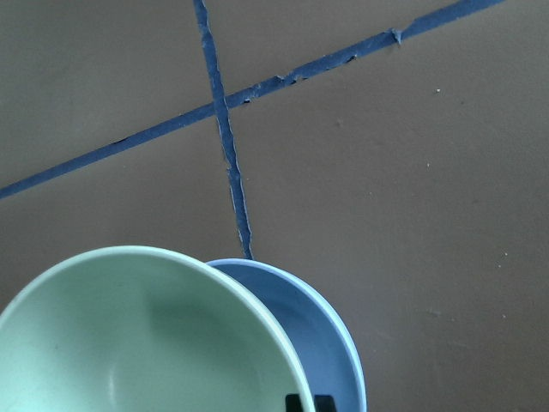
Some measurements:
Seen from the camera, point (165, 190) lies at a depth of 0.31m.
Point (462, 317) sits 0.22m from the camera.
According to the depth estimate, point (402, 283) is 0.23m from the camera.
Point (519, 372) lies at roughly 0.21m from the camera.
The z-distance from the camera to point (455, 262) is 0.22m.
